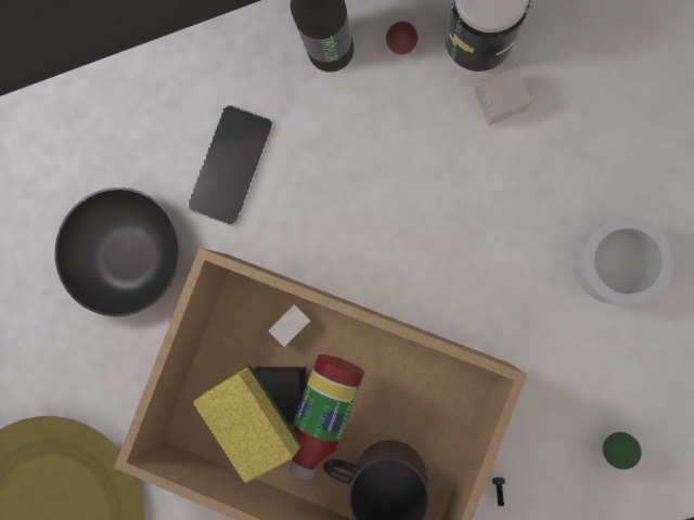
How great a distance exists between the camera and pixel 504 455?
83.9 centimetres

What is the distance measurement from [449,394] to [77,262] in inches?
19.63

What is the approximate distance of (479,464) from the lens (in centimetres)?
73.8

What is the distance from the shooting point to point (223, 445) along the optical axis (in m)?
0.750

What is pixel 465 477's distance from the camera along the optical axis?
78.9cm

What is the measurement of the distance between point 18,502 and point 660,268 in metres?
0.843

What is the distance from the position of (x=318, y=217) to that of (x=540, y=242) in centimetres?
27.8

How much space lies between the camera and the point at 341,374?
0.750 m

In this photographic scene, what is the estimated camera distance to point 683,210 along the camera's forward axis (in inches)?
32.93

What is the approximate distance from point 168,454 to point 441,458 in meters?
0.332

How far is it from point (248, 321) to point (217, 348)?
0.174 feet

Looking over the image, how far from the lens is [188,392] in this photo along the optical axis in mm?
872

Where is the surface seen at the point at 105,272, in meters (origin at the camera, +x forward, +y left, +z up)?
(0.887, 0.311, -0.016)

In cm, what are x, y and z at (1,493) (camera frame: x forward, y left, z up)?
(88.4, 44.4, -30.1)

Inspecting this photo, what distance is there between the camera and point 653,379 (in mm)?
830

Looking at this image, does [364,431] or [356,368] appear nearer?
[356,368]

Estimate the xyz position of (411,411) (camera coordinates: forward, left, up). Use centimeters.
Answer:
(84.8, -8.0, -18.7)

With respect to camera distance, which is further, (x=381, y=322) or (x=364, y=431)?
(x=364, y=431)

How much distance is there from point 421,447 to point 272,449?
0.207m

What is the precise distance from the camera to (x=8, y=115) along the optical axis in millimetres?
913

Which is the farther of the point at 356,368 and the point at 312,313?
the point at 312,313
